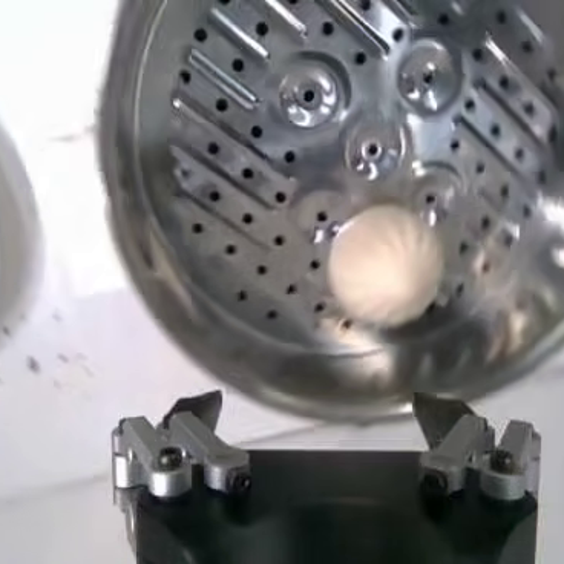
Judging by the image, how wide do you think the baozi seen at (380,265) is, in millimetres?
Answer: 75
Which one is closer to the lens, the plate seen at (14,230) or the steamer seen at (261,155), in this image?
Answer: steamer
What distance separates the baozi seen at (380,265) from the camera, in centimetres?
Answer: 31
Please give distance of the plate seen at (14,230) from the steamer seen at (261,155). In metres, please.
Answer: 0.26
